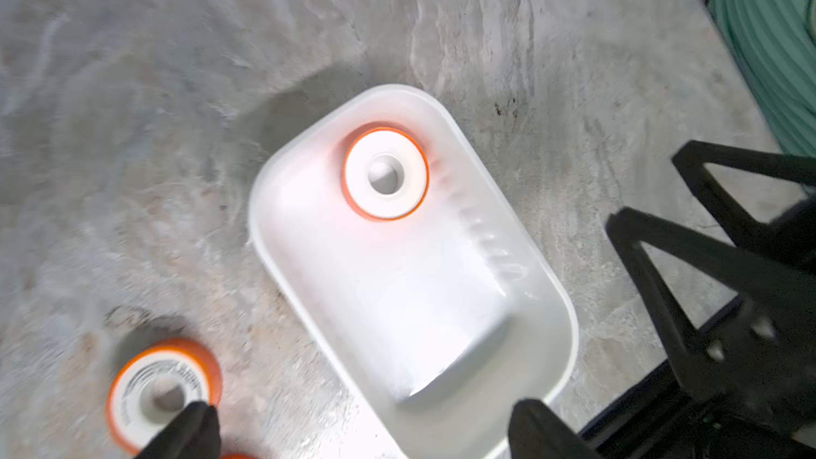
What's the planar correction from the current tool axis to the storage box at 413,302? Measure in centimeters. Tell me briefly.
Go 4.2 centimeters to the right and 12.4 centimeters down.

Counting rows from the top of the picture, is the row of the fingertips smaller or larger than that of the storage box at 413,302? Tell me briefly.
The row number is larger for the fingertips.

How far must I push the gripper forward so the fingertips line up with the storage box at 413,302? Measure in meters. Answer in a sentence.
Ignoring sideways offset, the storage box at 413,302 is ahead of the fingertips along the gripper's pointing direction by 0.183 meters.

